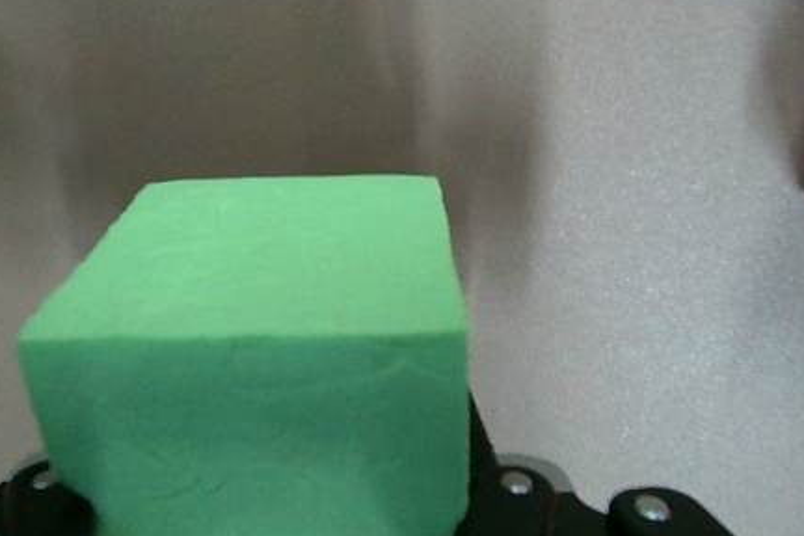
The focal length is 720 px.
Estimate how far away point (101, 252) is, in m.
0.119
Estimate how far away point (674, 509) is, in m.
0.104
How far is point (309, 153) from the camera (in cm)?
16.8
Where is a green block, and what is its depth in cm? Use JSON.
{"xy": [244, 369], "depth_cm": 9.3}
